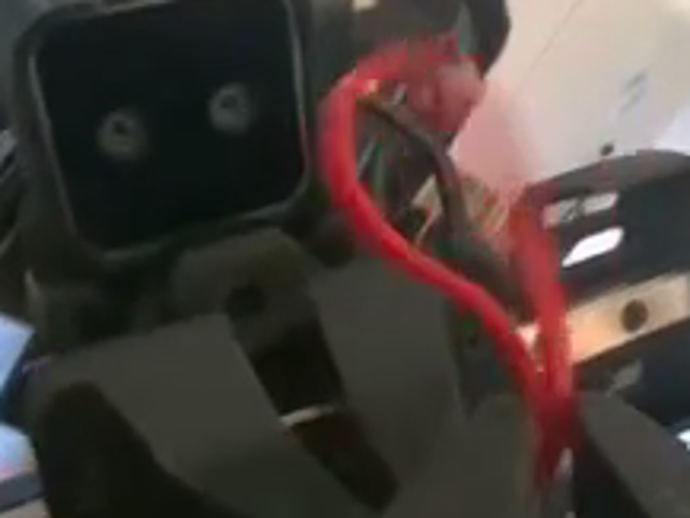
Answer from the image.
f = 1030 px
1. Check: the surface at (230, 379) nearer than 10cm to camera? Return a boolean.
False
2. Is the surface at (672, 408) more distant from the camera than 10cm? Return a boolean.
True
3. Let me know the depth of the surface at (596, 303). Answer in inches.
~8in.
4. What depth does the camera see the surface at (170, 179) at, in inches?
~7in.
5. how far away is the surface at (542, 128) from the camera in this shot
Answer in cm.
~452cm.
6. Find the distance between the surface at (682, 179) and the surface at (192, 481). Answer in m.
~0.11m.
